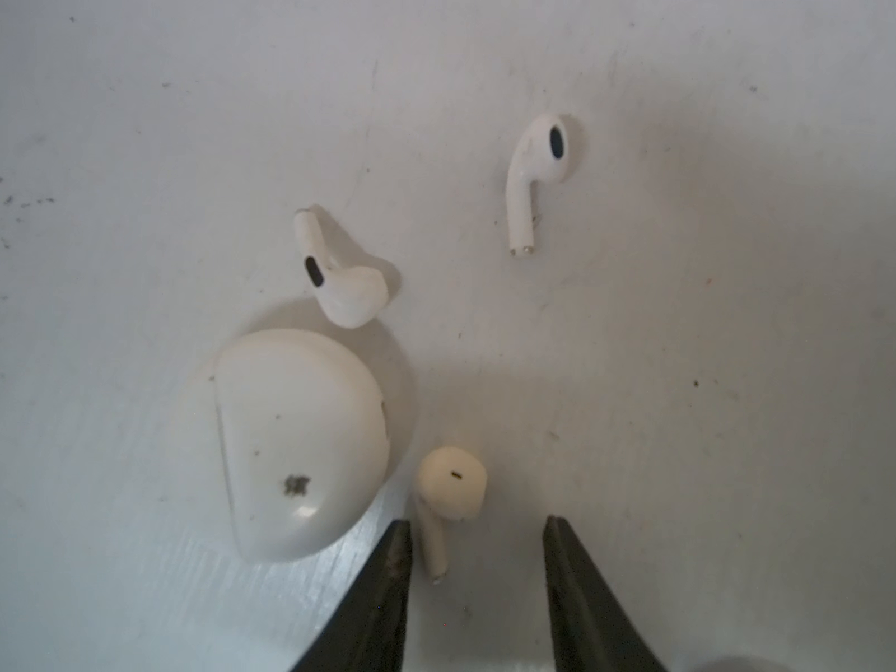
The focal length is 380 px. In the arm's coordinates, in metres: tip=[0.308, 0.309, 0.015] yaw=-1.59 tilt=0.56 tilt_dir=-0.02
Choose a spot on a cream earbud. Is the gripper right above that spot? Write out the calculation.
Cream earbud: at (541, 155)
Spot straight below the gripper: (474, 531)
Gap right in the picture ≈ 0.016 m
Gap up in the picture ≈ 0.088 m
Picture right, in the arm's axes = (cos(yaw), sin(yaw)) = (cos(-1.59), sin(-1.59)) = (-0.019, -1.000)
Picture up, in the arm's axes = (-sin(yaw), cos(yaw)) = (1.000, -0.019)
Move = gap right × picture right + gap up × picture up = 0.016 × (-0.019, -1.000) + 0.088 × (1.000, -0.019) = (0.088, -0.018) m
Target = tip + move = (0.308, 0.309) + (0.088, -0.018) = (0.396, 0.291) m
Distance to move = √(0.088² + (-0.018)²) = 0.090 m
Lined up (within 0.02 m)? 0.090 ≥ 0.02, so no
